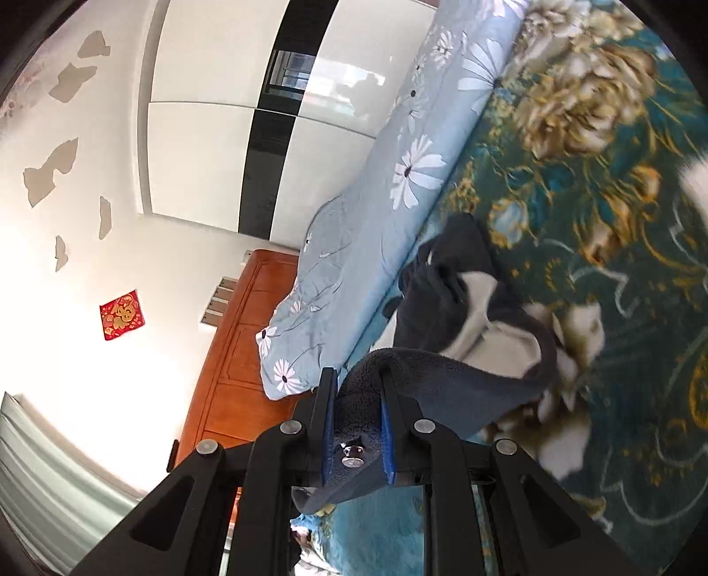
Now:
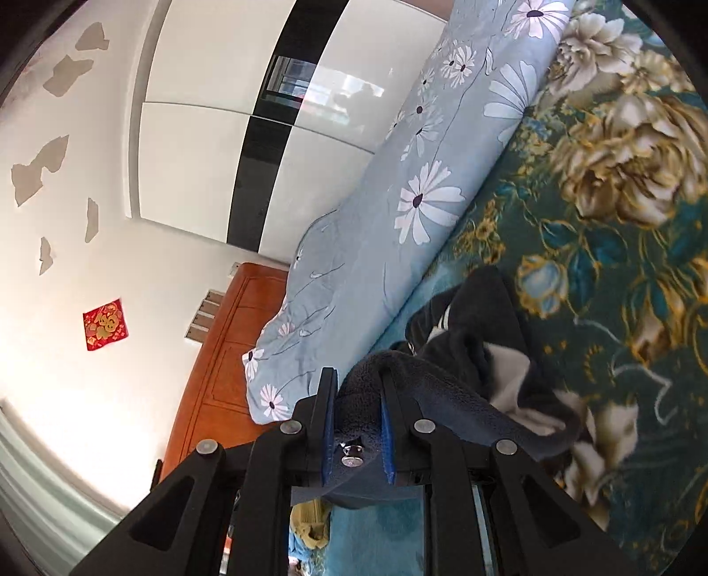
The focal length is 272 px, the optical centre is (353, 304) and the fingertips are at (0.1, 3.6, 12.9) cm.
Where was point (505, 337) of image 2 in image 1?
[475, 266]
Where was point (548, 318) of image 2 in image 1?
[514, 247]
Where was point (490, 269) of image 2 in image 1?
[465, 215]
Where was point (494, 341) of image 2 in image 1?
[466, 270]
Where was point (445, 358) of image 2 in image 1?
[425, 290]
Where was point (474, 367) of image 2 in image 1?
[448, 291]
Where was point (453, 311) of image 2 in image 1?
[435, 255]
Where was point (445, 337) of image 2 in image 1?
[424, 268]
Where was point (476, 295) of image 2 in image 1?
[453, 237]
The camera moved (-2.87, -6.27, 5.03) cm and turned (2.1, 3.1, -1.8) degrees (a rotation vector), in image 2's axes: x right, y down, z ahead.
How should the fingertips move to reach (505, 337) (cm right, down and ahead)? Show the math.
In image 1: (475, 266)
Lens distortion: too large to triangulate
Depth by eye ≈ 23.9 cm
Right of the camera ≈ 15.2 cm
Down from the camera ≈ 3.3 cm
From the fingertips = (right, down, depth) - fingertips = (15.2, 3.3, 23.9) - (0.1, 3.6, 12.9) = (15.1, -0.3, 11.0) cm
Between the fingers? no
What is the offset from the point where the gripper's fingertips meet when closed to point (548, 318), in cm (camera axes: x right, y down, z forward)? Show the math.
In image 1: (514, 247)
Lens distortion: too large to triangulate
Depth by eye ≈ 22.0 cm
Right of the camera ≈ 19.5 cm
Down from the camera ≈ 1.4 cm
From the fingertips = (right, down, depth) - fingertips = (19.5, 1.4, 22.0) - (0.1, 3.6, 12.9) = (19.4, -2.2, 9.1) cm
Between the fingers? no
